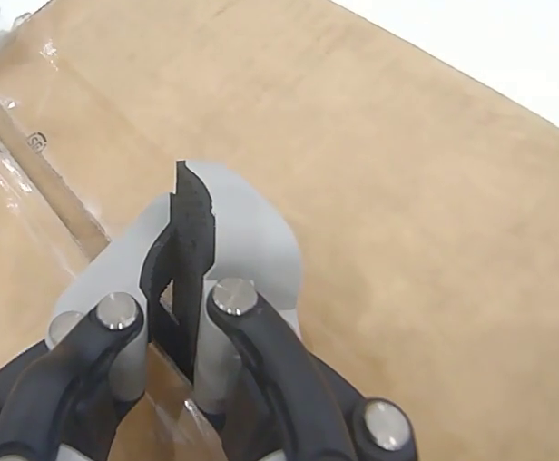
the spot at (25, 150) depth beyond the spot at (63, 402) (cm):
7.8
farther from viewpoint the spot at (8, 410) vs the spot at (259, 297):
spot at (259, 297)
the spot at (285, 149) distance from viewpoint (cm):
13.4
point-to-point distance the spot at (292, 342)–the spot at (63, 402) (cm):
4.0
estimated depth of the spot at (292, 342) (cm):
8.1
the spot at (1, 337) depth estimate (cm):
12.1
Distance (the spot at (259, 297), the spot at (8, 410)) (cm):
4.8
